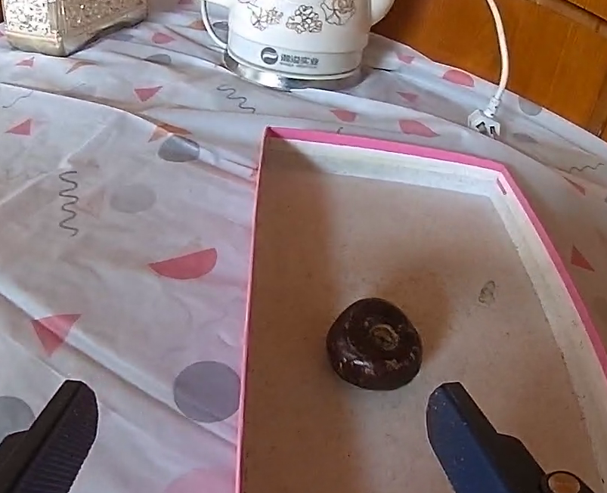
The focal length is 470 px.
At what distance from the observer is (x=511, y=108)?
483 millimetres

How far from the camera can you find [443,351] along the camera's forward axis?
23.0 cm

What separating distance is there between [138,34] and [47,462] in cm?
56.0

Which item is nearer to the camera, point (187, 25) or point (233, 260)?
point (233, 260)

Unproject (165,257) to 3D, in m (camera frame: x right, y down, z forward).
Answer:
(-0.076, 0.006, 0.251)

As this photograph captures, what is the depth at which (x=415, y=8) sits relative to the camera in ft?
1.63

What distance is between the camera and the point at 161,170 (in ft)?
1.02

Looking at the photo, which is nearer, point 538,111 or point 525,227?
point 525,227

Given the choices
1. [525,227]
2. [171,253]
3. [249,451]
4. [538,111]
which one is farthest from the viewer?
[538,111]

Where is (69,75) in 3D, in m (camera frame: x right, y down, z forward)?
(-0.238, -0.179, 0.413)

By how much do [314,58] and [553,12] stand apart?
28.9 centimetres

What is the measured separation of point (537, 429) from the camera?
0.20 m

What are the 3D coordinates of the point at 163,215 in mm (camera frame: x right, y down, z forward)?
(-86, -19, 277)

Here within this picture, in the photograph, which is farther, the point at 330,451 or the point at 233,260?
the point at 233,260

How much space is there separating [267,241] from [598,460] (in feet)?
0.73

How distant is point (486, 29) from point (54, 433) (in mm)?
558

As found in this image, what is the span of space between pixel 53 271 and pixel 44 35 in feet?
1.23

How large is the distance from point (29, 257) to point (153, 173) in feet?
0.36

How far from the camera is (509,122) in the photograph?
1.599 feet

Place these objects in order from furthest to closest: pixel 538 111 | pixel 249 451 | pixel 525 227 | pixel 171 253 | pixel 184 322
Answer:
pixel 538 111 > pixel 525 227 > pixel 171 253 > pixel 184 322 > pixel 249 451

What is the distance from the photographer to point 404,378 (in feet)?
0.64

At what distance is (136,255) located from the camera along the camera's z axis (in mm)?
248

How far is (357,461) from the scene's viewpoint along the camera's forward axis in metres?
0.18
